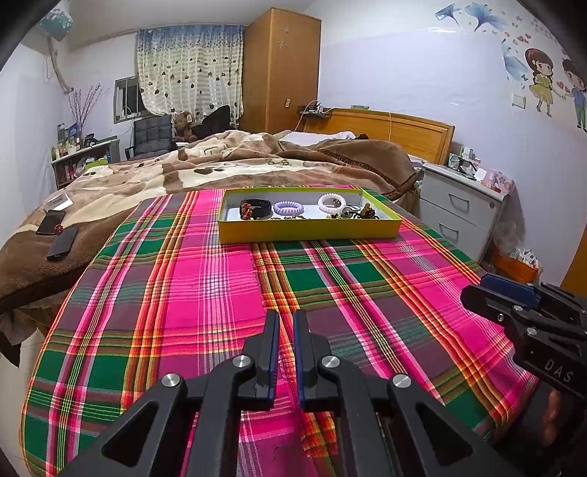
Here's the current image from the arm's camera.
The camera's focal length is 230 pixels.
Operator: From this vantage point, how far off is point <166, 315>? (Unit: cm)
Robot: About 18.4 cm from the camera.
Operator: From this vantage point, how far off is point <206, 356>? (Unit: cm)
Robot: About 15.4 cm from the camera.
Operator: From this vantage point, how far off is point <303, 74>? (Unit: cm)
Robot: About 188.7 cm from the camera.
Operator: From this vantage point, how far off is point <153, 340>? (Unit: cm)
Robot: About 15.6 cm from the camera.
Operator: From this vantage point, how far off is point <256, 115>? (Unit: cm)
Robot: About 212.5 cm from the camera.
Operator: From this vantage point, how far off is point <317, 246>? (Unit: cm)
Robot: About 31.5 cm from the camera.
